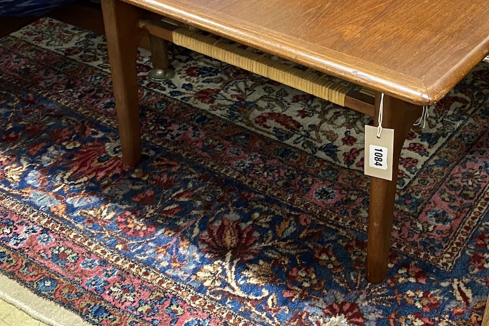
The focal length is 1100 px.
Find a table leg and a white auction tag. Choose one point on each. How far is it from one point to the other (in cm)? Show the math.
Table leg: pixel (386, 189), depth ≈ 211.8 cm
White auction tag: pixel (379, 153), depth ≈ 206.6 cm
Gap across the image ≈ 7.6 cm
Depth gap = 211.8 - 206.6 = 5.2 cm
Total distance = sqrt(gap across the image^2 + depth gap^2) = sqrt(7.6^2 + 5.2^2) = 9.2 cm
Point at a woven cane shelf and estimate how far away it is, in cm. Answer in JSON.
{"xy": [264, 64], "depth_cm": 220.2}
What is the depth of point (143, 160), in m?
2.603
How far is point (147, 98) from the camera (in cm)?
286.2
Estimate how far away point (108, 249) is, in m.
2.328
